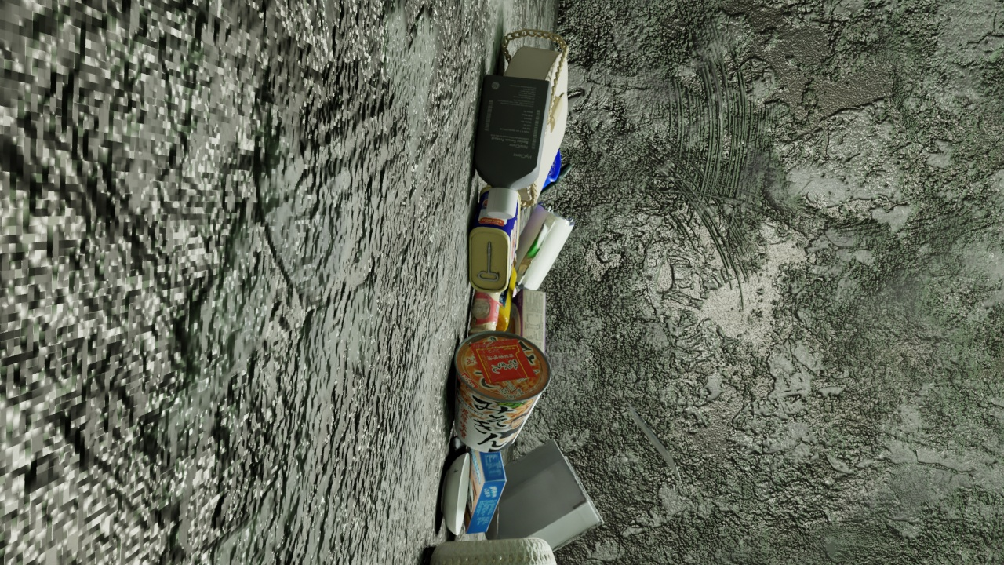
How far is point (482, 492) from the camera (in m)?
0.991
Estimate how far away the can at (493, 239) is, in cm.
96.4
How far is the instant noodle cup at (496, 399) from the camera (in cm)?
93.5
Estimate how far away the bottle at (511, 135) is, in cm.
90.0
